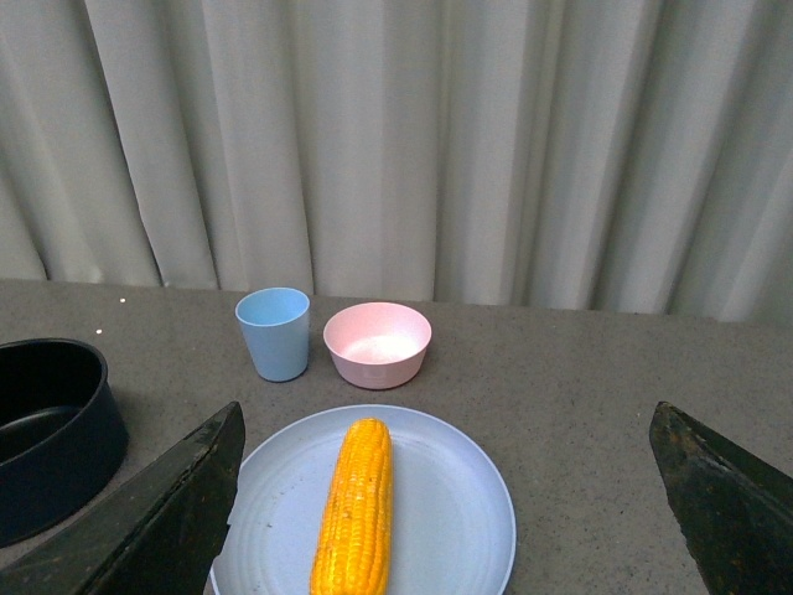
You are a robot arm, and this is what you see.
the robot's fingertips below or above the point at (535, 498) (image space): above
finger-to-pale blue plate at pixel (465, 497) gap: 13.3 inches
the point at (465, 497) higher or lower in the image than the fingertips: lower
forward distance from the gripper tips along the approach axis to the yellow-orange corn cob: 5.9 inches
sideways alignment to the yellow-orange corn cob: 1.5 inches to the left
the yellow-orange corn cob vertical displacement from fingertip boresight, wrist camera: 9.0 inches down
